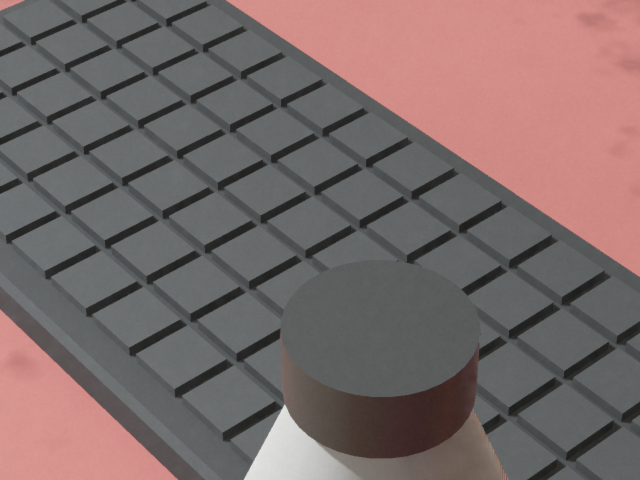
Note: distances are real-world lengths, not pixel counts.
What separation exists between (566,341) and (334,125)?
108mm

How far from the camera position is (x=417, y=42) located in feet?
1.849

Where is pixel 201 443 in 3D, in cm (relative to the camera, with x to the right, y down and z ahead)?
(-2.8, 4.8, 41.1)

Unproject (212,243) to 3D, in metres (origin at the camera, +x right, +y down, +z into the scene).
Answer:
(-0.029, 0.001, 0.463)

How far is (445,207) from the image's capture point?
472 mm

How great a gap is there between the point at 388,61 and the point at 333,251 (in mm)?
115

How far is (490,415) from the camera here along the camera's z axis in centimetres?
41.3

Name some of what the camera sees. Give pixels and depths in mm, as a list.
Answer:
- keyboard [252, 197]: 476 mm

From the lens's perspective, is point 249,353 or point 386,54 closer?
point 249,353

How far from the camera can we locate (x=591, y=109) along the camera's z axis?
1.754 feet

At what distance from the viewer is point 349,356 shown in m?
0.256

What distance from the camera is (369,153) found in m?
0.491

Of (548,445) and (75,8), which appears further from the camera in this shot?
(75,8)

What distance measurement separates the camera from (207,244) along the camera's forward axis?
46.2 cm

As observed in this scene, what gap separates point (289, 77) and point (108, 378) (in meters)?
0.130

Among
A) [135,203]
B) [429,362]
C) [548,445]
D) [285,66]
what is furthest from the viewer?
[285,66]

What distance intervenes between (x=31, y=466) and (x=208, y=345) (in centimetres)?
5.2

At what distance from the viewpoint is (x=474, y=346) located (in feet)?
0.843
